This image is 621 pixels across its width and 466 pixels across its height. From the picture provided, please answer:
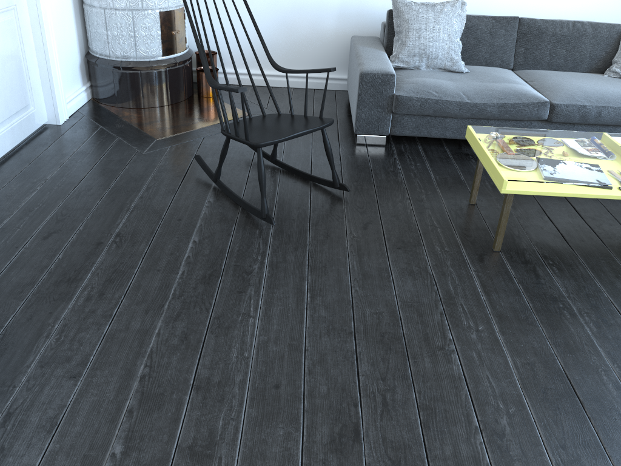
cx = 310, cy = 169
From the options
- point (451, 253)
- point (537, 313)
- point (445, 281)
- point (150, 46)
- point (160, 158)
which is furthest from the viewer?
point (150, 46)

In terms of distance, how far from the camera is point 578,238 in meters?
2.54

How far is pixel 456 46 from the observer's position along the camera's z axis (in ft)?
11.8

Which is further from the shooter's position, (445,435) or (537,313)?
(537,313)

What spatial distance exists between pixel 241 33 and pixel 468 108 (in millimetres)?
1948

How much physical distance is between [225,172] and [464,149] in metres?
1.54

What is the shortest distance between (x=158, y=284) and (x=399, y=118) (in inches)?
73.0

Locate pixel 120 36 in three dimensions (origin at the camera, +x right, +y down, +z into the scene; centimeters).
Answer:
(-128, -90, 360)

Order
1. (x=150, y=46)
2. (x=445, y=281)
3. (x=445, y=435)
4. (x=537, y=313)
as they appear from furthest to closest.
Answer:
(x=150, y=46)
(x=445, y=281)
(x=537, y=313)
(x=445, y=435)

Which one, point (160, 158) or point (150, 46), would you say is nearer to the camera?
point (160, 158)

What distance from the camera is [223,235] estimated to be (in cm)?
241

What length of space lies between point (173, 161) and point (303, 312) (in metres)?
1.44

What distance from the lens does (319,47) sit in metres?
4.29

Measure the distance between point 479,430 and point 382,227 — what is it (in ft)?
3.68

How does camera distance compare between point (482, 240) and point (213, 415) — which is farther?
point (482, 240)

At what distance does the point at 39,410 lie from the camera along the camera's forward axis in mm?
1551

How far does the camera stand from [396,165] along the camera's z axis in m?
3.17

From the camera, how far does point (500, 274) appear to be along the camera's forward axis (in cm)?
225

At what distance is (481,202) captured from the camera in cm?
281

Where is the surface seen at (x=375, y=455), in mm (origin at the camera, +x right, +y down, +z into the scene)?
(180, 791, 1478)

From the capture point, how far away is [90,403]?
5.19 ft

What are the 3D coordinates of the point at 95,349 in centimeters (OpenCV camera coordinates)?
(-71, 60, 177)

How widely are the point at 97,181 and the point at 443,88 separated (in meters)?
2.10
